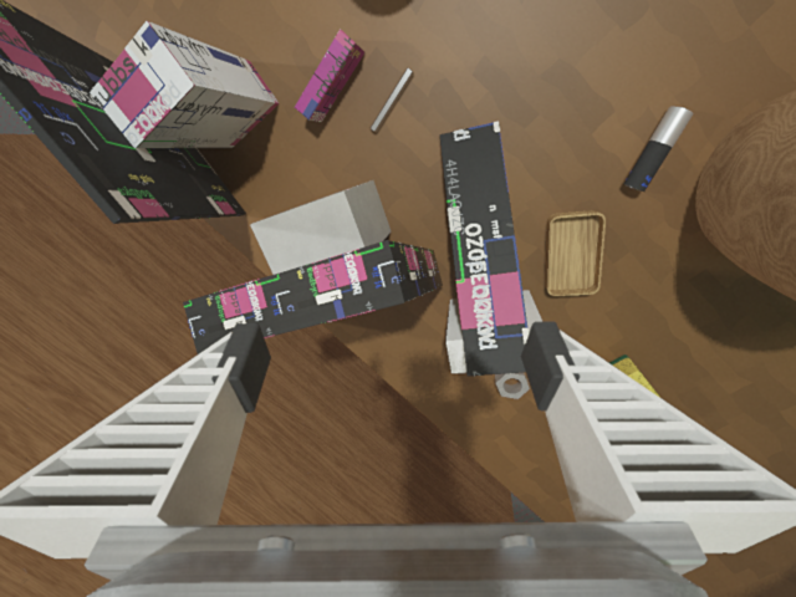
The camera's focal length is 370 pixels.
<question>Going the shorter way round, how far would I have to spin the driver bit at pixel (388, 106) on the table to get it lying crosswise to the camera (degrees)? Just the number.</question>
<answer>54</answer>
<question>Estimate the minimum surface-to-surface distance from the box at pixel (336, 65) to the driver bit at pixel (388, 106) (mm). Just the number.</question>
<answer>38</answer>
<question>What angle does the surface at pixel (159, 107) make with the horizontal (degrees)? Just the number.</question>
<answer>1</answer>
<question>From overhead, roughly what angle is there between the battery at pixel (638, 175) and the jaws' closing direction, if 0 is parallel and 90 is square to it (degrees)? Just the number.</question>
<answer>70</answer>
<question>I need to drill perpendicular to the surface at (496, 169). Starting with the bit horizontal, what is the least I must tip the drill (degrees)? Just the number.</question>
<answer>60</answer>
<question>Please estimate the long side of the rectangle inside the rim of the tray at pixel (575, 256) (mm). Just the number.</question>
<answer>76</answer>
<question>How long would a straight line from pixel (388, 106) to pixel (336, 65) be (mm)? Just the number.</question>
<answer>55</answer>
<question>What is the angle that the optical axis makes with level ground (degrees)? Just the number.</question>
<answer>66</answer>
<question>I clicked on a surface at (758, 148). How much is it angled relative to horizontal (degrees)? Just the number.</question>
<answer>86</answer>
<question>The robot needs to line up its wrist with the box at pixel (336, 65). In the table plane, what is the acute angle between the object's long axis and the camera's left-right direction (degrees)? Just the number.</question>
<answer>51</answer>
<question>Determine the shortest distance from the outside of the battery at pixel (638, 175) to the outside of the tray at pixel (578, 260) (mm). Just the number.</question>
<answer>29</answer>
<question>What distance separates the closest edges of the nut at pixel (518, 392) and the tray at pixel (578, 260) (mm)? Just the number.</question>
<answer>96</answer>
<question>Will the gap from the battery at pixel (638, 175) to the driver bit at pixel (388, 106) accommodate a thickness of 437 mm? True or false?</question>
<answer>False</answer>
